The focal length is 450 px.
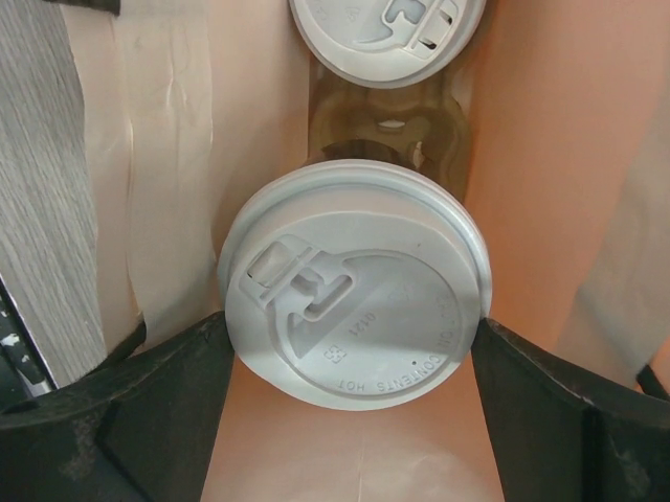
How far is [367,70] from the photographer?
0.210 m

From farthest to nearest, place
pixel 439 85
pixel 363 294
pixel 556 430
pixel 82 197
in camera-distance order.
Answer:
pixel 82 197
pixel 439 85
pixel 363 294
pixel 556 430

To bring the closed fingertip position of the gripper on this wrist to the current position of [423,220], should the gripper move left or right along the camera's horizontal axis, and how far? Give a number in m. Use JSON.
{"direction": "right", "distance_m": 0.019}

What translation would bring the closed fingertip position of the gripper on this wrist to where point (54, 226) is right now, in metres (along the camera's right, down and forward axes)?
(-0.171, -0.034, 0.127)

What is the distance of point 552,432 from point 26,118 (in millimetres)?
282

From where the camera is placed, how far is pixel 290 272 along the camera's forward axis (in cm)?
12.8

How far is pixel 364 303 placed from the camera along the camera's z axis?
0.448 feet

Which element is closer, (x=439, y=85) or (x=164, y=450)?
(x=164, y=450)

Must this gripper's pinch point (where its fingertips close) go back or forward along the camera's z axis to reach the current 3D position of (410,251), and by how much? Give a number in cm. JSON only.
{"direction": "back", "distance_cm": 2.3}

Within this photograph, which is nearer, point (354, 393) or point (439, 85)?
point (354, 393)

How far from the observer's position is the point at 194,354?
0.375ft

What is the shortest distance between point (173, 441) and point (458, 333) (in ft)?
0.277

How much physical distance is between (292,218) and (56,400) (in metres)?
0.068

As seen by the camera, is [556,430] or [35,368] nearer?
[556,430]

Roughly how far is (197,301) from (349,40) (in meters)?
0.141

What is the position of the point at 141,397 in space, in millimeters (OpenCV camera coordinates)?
(-36, 28, 87)

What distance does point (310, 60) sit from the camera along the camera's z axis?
246 mm

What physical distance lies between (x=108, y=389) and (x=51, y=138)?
0.227 metres

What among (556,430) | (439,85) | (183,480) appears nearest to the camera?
(556,430)

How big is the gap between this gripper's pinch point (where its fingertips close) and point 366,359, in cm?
1.6

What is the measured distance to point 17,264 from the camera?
0.900 ft

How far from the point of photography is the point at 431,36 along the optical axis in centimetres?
19.9

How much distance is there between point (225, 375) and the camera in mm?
140

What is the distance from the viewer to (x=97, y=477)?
0.073 m

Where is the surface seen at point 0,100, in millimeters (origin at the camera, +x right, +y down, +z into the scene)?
(-170, -76, 238)

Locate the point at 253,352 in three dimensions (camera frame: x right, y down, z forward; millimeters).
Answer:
(-25, 32, 143)

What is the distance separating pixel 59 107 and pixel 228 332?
19.1 cm
